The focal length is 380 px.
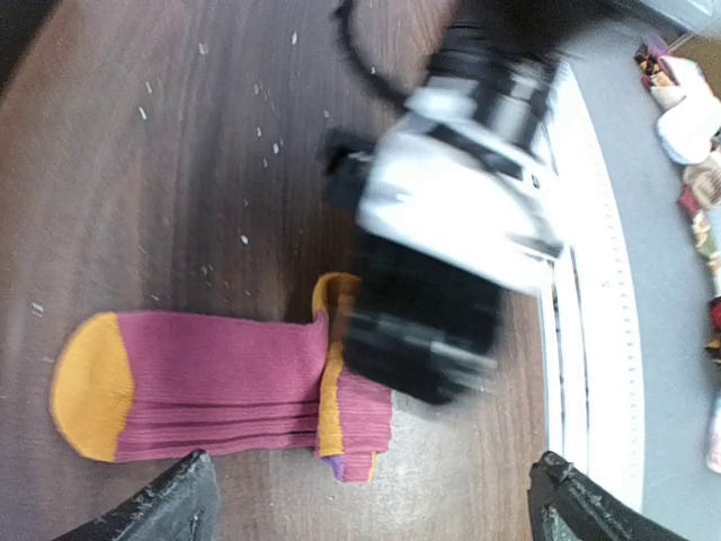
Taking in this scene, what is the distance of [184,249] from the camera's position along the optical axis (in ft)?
0.605

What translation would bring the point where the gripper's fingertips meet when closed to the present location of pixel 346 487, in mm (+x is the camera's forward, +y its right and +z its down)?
(92, -14, 58)

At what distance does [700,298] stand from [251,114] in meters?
0.531

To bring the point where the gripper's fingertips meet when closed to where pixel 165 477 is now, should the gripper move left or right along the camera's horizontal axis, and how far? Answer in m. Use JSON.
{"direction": "left", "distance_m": 0.050}

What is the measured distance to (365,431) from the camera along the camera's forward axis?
0.163 meters

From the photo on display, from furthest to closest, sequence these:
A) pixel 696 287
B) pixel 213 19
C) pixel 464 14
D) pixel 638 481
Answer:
pixel 696 287 → pixel 638 481 → pixel 213 19 → pixel 464 14

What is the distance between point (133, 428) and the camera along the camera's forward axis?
0.483 ft

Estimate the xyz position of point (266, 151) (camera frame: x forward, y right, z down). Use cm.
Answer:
(21.3, -6.2, -7.8)

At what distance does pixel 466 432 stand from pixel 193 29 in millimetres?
334

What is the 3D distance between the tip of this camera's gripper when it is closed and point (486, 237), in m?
0.068

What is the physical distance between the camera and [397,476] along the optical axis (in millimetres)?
195

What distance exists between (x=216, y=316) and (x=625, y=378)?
1.051 ft

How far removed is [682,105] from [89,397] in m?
0.751

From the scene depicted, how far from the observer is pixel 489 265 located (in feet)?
0.248

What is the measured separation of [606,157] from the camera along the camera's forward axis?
1.102ft

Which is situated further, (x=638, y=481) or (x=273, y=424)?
(x=638, y=481)

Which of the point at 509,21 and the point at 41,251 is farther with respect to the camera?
the point at 41,251

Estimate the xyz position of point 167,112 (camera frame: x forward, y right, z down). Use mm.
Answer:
(196, -126, -105)

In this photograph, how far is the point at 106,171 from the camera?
6.94 inches

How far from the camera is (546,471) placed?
0.083m

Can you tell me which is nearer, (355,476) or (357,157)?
(357,157)

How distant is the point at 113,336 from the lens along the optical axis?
0.154 metres

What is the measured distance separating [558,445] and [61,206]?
35.9cm

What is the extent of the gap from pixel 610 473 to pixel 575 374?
0.101 meters

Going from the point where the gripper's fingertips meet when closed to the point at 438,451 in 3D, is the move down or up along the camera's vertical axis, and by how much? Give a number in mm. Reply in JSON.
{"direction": "down", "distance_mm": 47}

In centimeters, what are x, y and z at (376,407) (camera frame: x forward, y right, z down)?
(17.1, 0.3, 5.8)

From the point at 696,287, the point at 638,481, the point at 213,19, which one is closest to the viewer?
the point at 213,19
